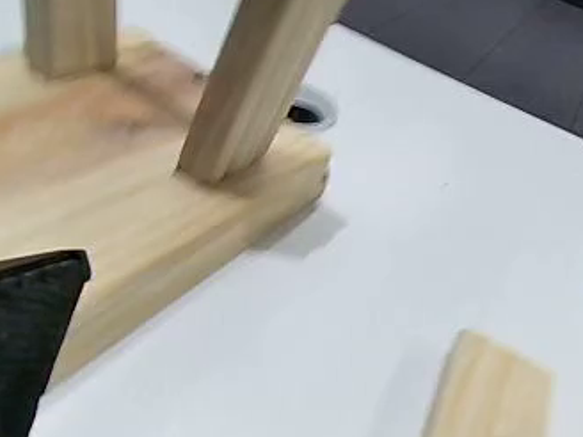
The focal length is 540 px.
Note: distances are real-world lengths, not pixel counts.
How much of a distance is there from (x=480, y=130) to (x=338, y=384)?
9.21 inches

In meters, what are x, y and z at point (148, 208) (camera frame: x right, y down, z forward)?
(-0.053, -0.004, 0.210)

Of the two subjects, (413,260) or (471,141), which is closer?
(413,260)

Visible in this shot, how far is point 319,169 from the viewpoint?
25.2 cm

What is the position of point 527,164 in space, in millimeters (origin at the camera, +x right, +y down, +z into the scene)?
(151, -35, 333)

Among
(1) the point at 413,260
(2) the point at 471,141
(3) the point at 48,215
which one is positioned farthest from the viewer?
(2) the point at 471,141

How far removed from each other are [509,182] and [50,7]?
0.251m

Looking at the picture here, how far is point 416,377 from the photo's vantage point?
0.636ft

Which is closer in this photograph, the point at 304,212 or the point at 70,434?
the point at 70,434

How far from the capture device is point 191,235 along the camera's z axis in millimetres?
203

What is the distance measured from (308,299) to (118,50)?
0.560 ft

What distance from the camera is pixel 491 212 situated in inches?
11.23

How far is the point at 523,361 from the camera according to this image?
0.600 ft

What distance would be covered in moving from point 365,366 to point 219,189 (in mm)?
92

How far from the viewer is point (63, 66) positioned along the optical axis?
0.261 metres

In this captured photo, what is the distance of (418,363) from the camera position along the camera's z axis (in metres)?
0.199

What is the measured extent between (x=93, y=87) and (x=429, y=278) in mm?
180

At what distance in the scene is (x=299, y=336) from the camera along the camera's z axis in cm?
20.0

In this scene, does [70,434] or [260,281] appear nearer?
[70,434]

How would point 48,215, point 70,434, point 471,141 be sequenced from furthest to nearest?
point 471,141, point 48,215, point 70,434

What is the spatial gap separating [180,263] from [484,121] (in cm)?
25.5

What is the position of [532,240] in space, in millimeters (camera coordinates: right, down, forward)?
(127, 12, 273)

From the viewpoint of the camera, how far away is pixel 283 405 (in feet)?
0.583
